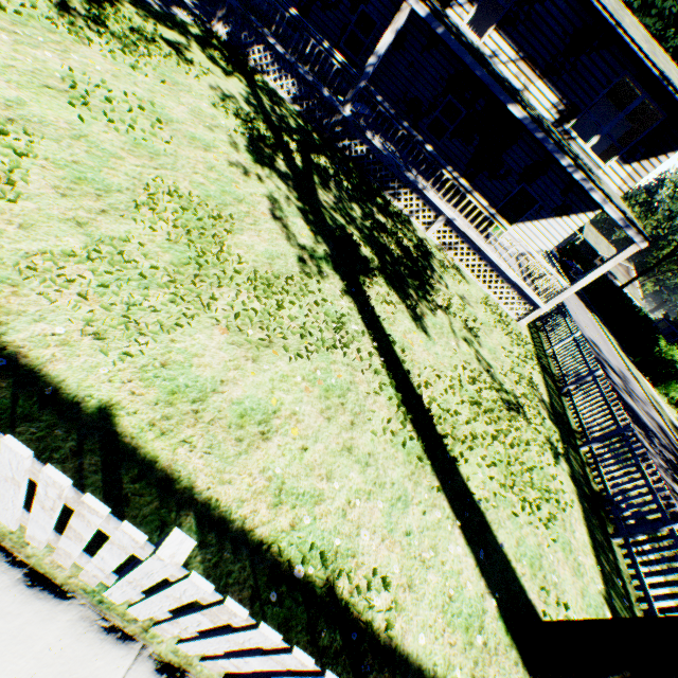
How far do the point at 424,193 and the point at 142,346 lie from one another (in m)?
11.2

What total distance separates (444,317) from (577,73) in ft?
39.5

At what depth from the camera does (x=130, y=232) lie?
13.5ft

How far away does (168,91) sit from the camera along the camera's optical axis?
272 inches

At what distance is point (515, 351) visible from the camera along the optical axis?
10.8 m

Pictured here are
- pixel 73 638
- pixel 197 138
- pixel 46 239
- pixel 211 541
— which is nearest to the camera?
pixel 73 638

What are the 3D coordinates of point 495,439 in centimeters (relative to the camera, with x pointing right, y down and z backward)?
(302, 193, -655)

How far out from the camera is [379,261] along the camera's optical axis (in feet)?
27.5

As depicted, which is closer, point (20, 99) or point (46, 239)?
point (46, 239)

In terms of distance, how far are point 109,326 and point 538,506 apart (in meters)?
7.03

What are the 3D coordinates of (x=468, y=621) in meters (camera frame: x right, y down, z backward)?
(1.44, 3.13, -3.76)

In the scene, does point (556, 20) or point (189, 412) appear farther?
point (556, 20)

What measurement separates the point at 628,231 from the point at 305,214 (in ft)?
33.8

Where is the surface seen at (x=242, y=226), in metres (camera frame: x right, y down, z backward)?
(-1.61, -1.88, -5.64)

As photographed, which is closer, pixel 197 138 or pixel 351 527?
pixel 351 527

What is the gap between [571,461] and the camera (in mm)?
8227

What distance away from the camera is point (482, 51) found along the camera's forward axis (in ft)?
43.6

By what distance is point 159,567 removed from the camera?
1.52 metres

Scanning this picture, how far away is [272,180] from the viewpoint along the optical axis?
24.2ft

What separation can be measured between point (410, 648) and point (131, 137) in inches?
294

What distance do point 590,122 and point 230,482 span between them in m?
23.0

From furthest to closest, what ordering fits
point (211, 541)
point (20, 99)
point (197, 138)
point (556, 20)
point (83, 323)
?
point (556, 20) → point (197, 138) → point (20, 99) → point (83, 323) → point (211, 541)

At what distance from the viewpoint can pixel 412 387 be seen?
579 centimetres
